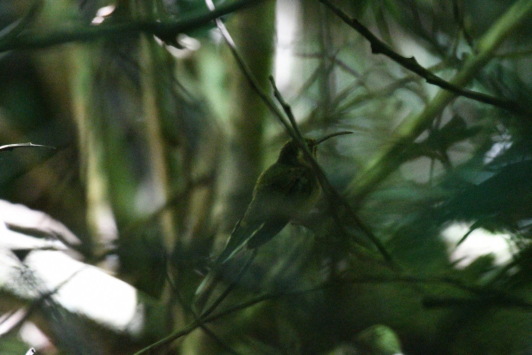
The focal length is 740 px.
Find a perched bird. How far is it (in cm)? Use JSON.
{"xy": [271, 205], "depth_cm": 47.6}
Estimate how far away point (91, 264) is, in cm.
50.6
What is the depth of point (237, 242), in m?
0.47
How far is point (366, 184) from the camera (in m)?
0.54
